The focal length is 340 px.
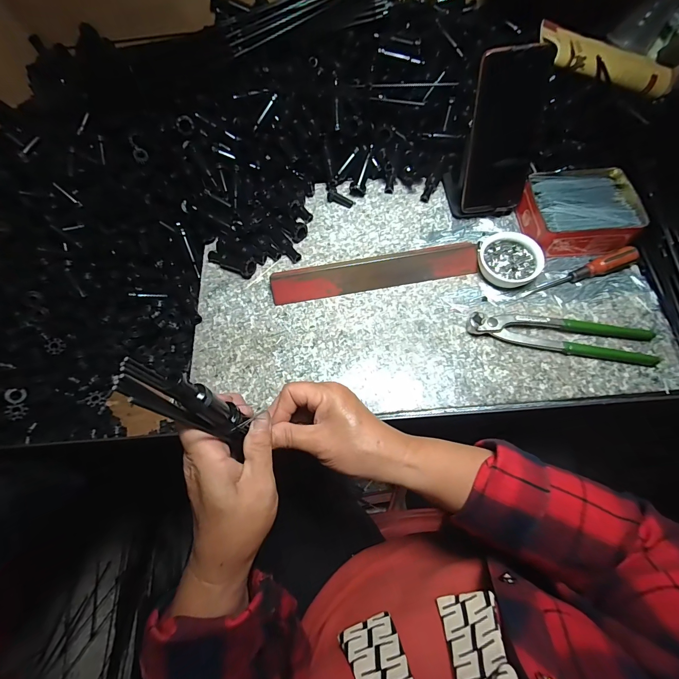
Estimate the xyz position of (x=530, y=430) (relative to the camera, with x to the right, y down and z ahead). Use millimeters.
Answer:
(424, 201, 762)

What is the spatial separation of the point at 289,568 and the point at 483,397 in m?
0.33

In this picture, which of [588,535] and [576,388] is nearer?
[588,535]

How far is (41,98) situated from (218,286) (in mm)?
379

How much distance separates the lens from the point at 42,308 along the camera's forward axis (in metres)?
0.40

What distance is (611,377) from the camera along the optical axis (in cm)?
37.8

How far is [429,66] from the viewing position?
18.92 inches

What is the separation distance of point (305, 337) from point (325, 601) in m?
0.29

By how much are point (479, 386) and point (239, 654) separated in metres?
0.32

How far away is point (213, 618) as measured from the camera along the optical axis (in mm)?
232

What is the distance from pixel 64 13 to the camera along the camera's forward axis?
516 mm

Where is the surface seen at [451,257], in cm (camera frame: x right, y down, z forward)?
(14.1, -10.2, 43.2)

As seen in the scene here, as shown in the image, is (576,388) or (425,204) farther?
(425,204)

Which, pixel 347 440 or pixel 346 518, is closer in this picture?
pixel 347 440

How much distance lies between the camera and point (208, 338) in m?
0.42

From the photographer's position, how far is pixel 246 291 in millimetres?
448

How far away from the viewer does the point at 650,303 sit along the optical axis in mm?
413

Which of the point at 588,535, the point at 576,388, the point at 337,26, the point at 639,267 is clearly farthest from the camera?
the point at 337,26

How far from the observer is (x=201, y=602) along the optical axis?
233 mm

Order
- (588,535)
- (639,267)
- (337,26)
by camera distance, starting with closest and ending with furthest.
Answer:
1. (588,535)
2. (639,267)
3. (337,26)

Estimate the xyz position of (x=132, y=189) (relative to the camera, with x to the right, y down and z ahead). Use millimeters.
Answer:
(-280, -202, 464)

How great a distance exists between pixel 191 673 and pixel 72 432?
0.29m

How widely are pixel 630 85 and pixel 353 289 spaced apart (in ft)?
1.75
